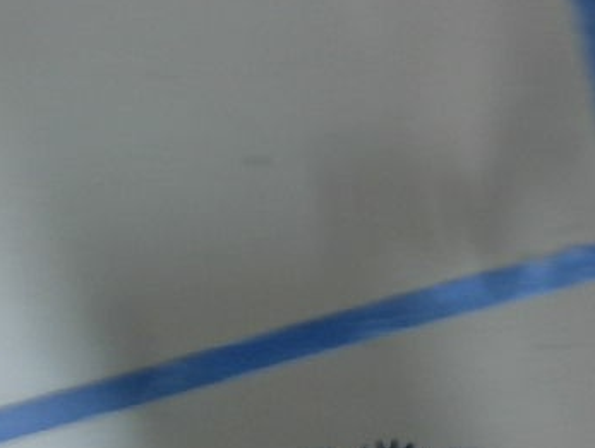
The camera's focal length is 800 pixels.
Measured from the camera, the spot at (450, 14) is 19.8 centimetres away.
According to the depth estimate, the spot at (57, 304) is 22.1 centimetres from the camera.
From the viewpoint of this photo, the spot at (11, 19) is 20.4 centimetres away.
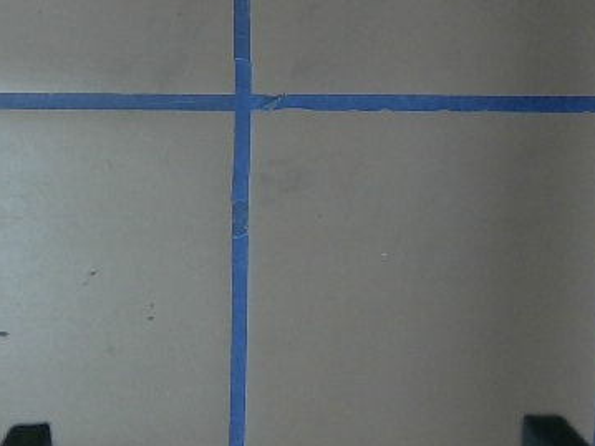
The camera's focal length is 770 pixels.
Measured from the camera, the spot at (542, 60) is 47.6 centimetres away.
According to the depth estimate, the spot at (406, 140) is 48.1 centimetres from the camera.
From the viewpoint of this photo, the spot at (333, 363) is 51.3 centimetres away.
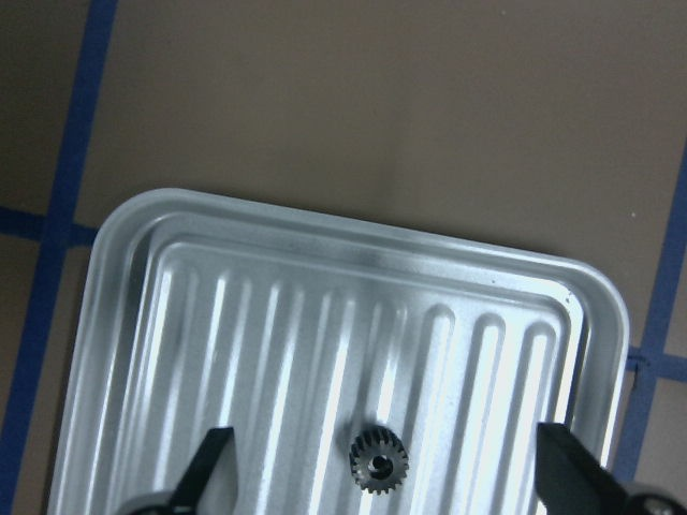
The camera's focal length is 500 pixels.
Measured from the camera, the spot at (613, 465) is 21.1 centimetres away.
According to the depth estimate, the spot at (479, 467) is 20.5 centimetres from the camera.
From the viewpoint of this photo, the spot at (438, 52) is 20.2 centimetres away.
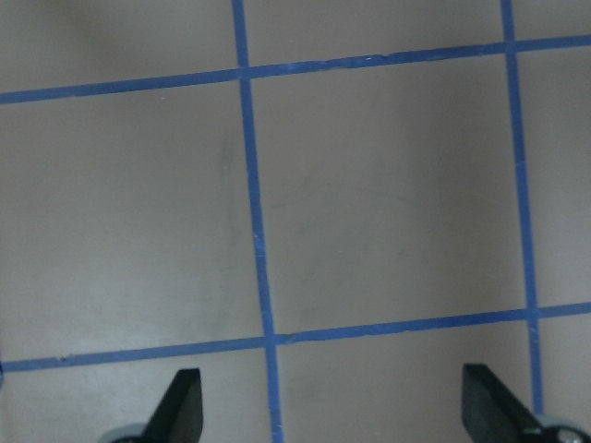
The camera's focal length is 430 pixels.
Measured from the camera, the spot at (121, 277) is 38.4 centimetres away.
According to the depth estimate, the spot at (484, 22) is 38.2 centimetres from the camera.
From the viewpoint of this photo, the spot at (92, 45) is 37.7 centimetres away.
